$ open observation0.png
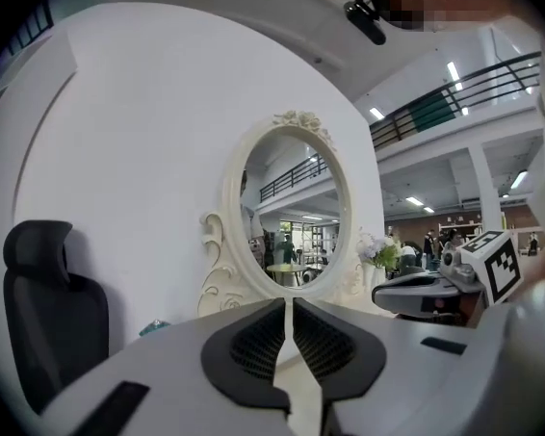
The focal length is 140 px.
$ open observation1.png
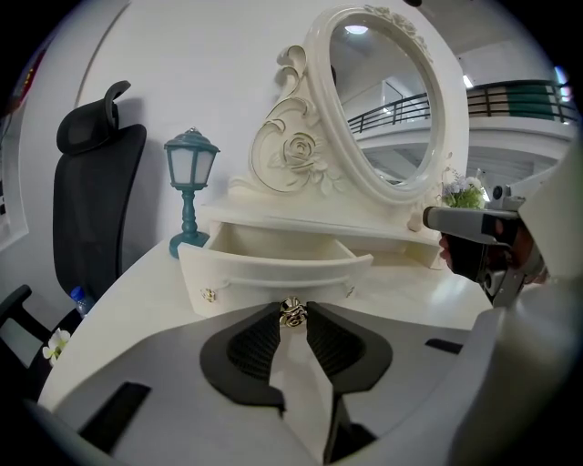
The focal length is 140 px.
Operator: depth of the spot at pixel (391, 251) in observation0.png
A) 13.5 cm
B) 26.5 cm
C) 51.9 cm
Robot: C
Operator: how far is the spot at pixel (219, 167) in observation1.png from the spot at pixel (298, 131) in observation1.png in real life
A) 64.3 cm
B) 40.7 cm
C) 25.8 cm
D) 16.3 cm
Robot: D
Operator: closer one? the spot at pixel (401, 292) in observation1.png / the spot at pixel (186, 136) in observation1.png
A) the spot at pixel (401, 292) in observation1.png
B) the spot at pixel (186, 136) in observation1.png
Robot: B
